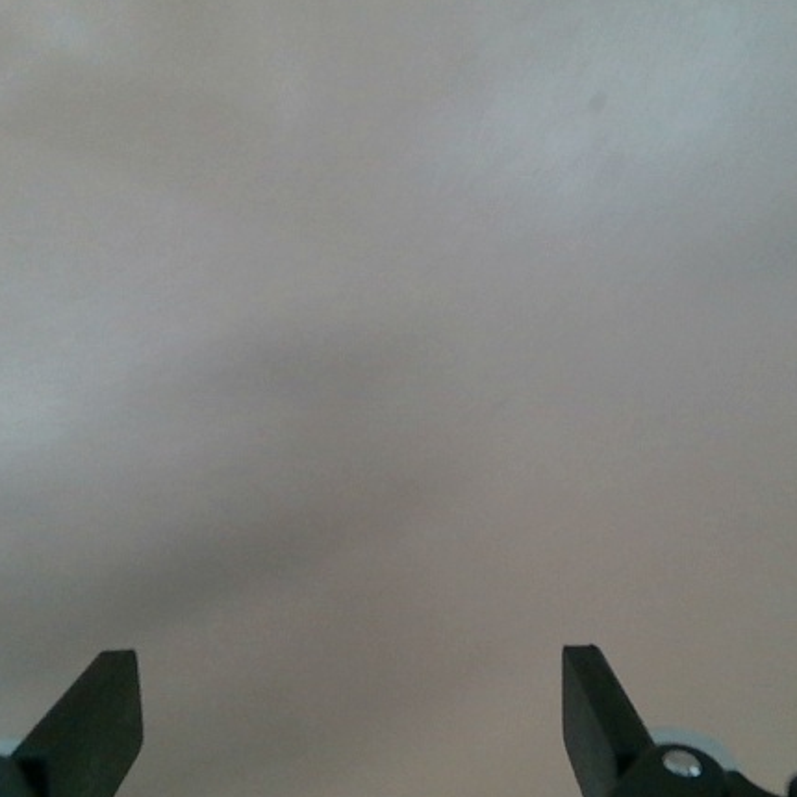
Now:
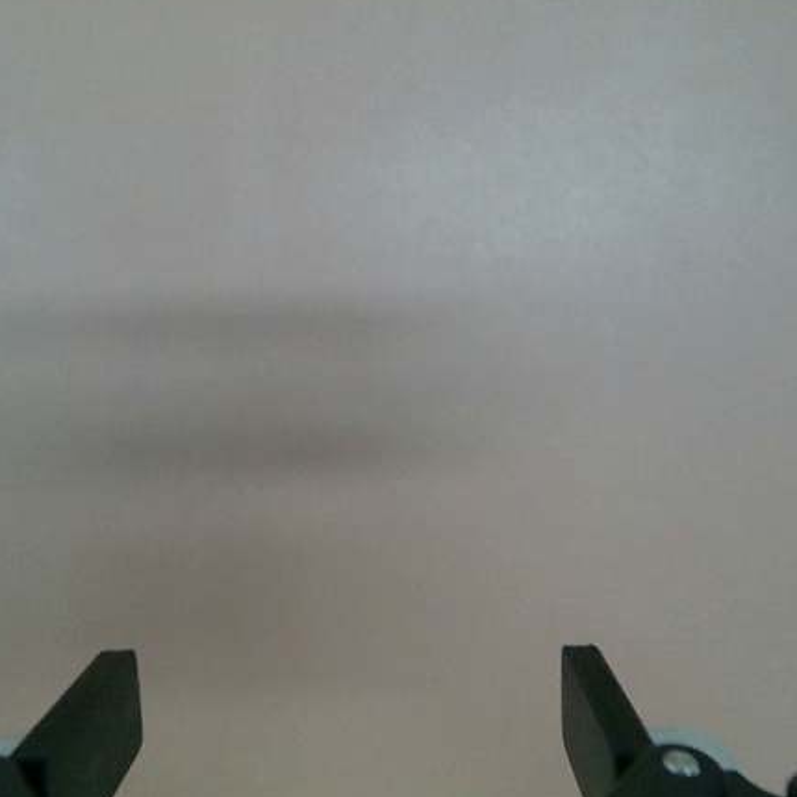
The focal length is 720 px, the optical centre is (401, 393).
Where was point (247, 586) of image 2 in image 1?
[785, 552]
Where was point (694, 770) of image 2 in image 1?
on the gripper
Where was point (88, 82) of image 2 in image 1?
[418, 71]
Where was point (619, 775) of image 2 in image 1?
on the gripper
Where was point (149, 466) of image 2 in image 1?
[630, 464]
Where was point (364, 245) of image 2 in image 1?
[794, 108]
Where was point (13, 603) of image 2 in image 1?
[529, 674]
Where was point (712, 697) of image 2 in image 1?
out of view
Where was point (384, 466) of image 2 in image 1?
out of view
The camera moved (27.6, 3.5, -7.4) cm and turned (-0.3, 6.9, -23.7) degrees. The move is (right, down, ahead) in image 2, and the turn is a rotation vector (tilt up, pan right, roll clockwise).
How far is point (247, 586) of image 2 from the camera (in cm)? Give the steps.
Match in image 1: (785, 552)
Lens distortion: small
Corrected for the turn = (785, 552) rotated by (0.3, -6.9, 23.7) degrees = (593, 658)
Parallax in x = 593 - 247 = 346 px
Pixels from centre = 593 - 401 = 192 px
Depth = (focal length * move right - pixels from centre * move ahead) / parallax = (720 * 27.6 - 192 * (-7.4)) / 346 = (19872 - (-1420.8)) / 346 = 21292.8 / 346 = 61.5 cm
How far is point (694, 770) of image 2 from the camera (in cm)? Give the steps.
Match in image 1: it moves with the camera, so can't triangulate
Estimated depth ≈ 10.1 cm
